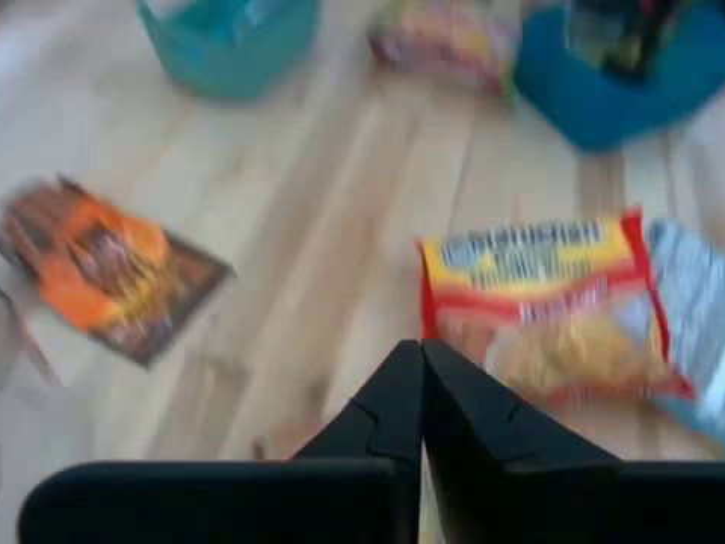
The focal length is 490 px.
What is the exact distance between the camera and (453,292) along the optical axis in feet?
0.92

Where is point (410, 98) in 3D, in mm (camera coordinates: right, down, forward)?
(42, -153, 432)

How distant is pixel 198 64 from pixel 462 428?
374 mm

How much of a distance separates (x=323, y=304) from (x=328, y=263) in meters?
0.03

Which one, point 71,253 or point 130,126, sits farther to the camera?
point 130,126

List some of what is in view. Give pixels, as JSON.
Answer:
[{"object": "reddish strip", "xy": [302, 438]}]

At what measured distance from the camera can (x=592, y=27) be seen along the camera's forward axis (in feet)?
1.23

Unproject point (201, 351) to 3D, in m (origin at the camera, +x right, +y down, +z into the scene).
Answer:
(-0.091, 0.045, 0.281)

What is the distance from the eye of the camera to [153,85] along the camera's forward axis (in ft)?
1.34

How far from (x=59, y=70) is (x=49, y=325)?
24.6 centimetres

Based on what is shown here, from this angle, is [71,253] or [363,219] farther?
[363,219]

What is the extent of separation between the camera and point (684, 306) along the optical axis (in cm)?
28.4

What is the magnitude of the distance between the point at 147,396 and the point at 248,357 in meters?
0.06

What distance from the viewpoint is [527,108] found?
0.44 metres

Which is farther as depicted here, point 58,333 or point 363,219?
point 363,219

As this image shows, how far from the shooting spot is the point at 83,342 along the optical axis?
27.7cm

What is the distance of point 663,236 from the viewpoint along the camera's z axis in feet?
1.05

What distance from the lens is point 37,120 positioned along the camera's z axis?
1.227 feet
